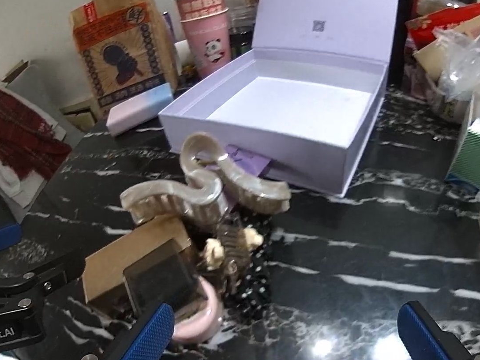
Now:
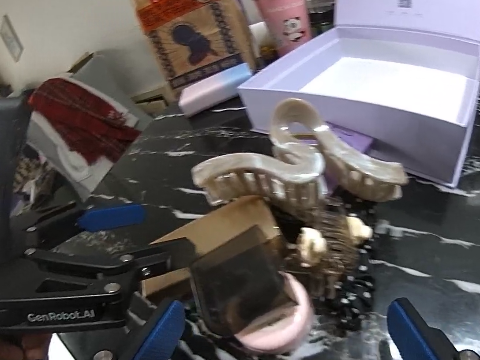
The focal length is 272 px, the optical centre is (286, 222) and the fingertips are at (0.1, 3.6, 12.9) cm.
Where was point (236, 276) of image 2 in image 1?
[159, 280]
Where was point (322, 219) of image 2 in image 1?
[223, 231]
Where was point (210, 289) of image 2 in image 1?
[139, 291]
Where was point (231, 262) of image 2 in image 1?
[155, 268]
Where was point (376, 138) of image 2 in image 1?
[273, 159]
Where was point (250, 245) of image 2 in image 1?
[168, 254]
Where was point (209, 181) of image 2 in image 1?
[133, 205]
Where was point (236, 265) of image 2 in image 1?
[159, 271]
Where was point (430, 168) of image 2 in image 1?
[320, 182]
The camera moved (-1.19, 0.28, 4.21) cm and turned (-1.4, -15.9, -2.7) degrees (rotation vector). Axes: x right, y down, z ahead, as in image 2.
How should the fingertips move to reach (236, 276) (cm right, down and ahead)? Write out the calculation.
Match in image 1: (159, 280)
Lens distortion: too large to triangulate
Depth by eye: about 13.7 cm
Right of the camera = (x - centre x) * depth / focal length = (236 - 286) * 13.7 / 272 = -2.5 cm
Down from the camera = (y - centre y) * depth / focal length = (276 - 222) * 13.7 / 272 = 2.7 cm
Offset = (right, down, depth) - fingertips = (-2.5, 2.7, 13.7) - (0.1, 3.6, 12.9) = (-2.6, -0.9, 0.8) cm
Between the fingers? maybe
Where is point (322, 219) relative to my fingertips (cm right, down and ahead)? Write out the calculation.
Match in image 1: (223, 231)
Lens distortion: too large to triangulate
Depth by eye: about 15.3 cm
Right of the camera = (x - centre x) * depth / focal length = (322 - 286) * 15.3 / 272 = 2.0 cm
Down from the camera = (y - centre y) * depth / focal length = (219 - 222) * 15.3 / 272 = -0.2 cm
Offset = (right, down, depth) - fingertips = (2.0, -0.2, 15.3) - (0.1, 3.6, 12.9) = (1.9, -3.8, 2.4) cm
Between the fingers? no
